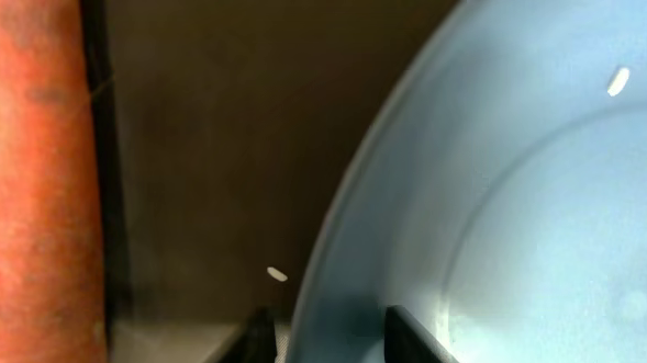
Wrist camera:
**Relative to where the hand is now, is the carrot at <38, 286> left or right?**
left

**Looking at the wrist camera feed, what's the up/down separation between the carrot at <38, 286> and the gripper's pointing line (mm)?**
25 mm up

